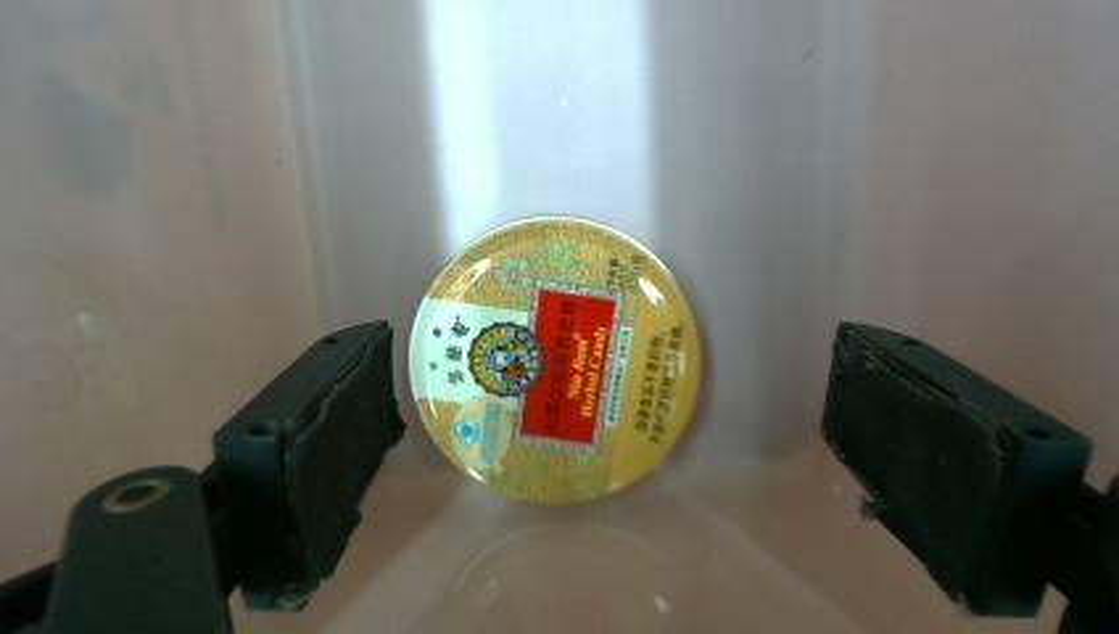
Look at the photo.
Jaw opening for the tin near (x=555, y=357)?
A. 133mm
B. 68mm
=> B
